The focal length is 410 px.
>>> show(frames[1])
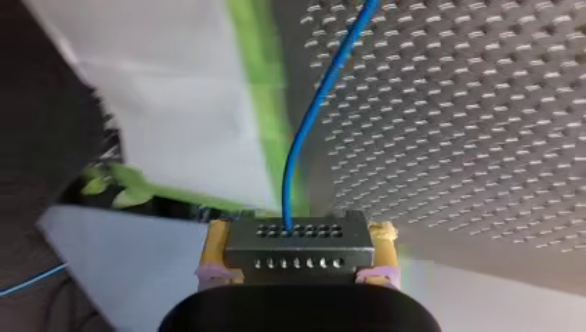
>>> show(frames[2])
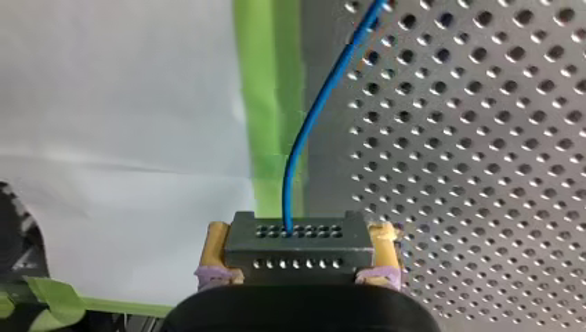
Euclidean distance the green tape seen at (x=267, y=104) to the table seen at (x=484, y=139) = 148 millimetres.
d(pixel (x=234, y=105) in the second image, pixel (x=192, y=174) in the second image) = 80 millimetres.
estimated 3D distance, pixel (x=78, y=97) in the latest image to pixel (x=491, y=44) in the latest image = 290 millimetres.
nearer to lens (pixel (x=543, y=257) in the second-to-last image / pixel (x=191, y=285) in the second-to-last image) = Pixel (x=543, y=257) in the second-to-last image.
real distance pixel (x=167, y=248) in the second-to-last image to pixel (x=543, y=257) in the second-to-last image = 476 millimetres.
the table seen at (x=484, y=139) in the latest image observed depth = 278 millimetres.
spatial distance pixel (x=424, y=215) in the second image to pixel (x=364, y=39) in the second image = 146 millimetres.
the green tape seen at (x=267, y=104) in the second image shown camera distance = 291 millimetres.
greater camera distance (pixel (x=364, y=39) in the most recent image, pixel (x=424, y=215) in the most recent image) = Pixel (x=424, y=215) in the most recent image.
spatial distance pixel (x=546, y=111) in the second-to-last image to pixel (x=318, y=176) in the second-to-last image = 210 millimetres.
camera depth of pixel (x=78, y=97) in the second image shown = 319 millimetres.
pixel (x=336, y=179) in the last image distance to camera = 321 millimetres.
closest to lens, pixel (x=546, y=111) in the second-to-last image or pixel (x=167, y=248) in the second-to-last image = Pixel (x=546, y=111) in the second-to-last image.
